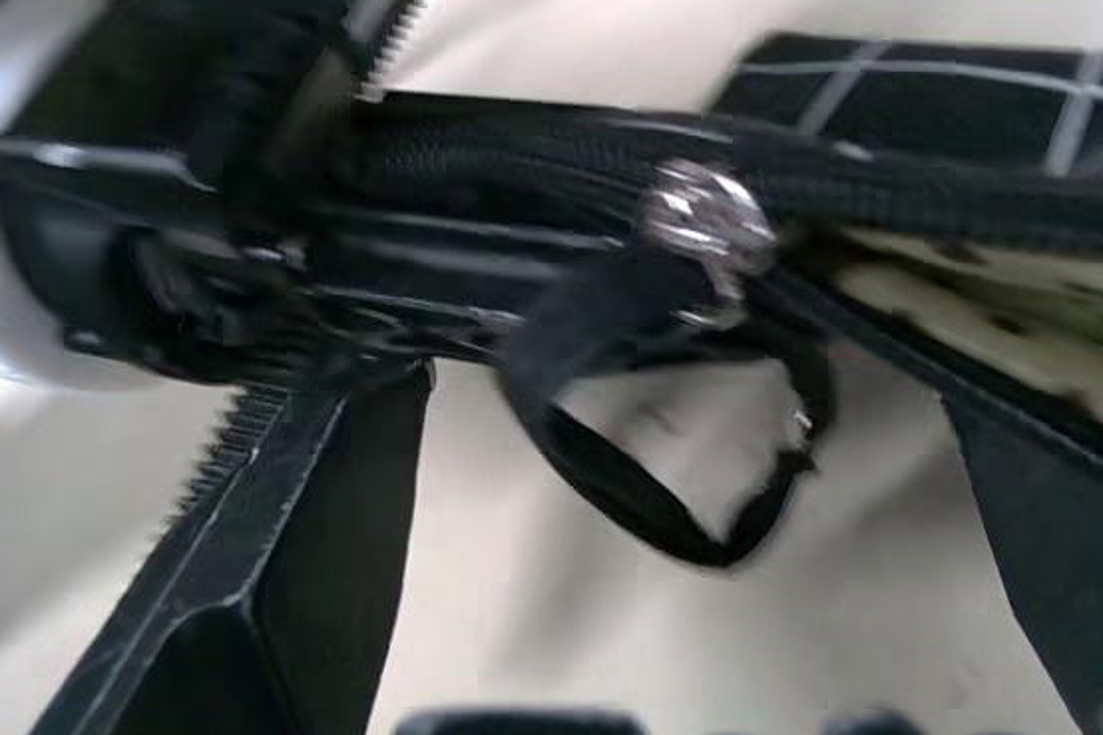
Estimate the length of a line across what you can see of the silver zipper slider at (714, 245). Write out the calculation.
True size ≈ 1.7 cm
Opposite edges: (675, 160), (746, 316)
Apparent size = √((746 − 675)² + (316 − 160)²) = 171 px
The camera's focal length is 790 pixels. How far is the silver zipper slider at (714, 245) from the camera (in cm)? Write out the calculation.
Depth = focal length × true size ÷ apparent size = 790 × 1.7 ÷ 171 = 7.9 cm
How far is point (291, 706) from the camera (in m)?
0.061
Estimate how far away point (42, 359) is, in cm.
9.7
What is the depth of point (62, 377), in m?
0.101
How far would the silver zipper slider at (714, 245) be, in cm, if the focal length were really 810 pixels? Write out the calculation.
Depth = focal length × true size ÷ apparent size = 810 × 1.7 ÷ 171 = 8.1 cm
